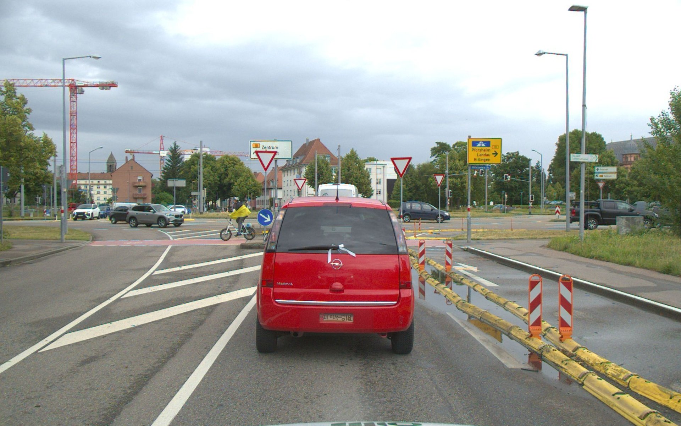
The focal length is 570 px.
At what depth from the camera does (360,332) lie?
5538 mm

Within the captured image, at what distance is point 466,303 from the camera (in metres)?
8.99

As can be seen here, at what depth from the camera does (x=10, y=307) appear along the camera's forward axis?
30.5 ft

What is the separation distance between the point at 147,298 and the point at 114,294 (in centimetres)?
92

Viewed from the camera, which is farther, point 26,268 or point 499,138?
point 499,138

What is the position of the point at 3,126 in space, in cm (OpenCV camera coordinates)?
(-2083, -483, 3478)

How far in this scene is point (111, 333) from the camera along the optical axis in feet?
23.1

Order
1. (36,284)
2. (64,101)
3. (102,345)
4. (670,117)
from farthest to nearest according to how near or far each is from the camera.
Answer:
1. (64,101)
2. (670,117)
3. (36,284)
4. (102,345)

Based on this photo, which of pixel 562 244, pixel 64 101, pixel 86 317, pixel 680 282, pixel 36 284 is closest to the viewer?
pixel 86 317

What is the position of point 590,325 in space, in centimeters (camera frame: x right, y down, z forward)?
(329, 149, 771)

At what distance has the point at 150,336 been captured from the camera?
6.83m

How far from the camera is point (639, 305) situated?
368 inches

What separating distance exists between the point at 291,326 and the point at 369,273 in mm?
898

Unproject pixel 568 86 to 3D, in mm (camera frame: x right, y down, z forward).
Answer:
(12517, -6618, 32265)

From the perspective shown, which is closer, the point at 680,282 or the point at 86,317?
the point at 86,317

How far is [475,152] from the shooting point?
82.3 feet

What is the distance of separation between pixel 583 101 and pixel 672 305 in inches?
508

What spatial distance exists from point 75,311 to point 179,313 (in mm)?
1803

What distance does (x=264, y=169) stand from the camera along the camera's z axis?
66.5ft

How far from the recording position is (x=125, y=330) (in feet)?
23.5

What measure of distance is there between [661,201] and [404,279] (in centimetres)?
2233

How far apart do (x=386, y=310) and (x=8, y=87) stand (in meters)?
37.2

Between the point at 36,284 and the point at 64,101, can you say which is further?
the point at 64,101
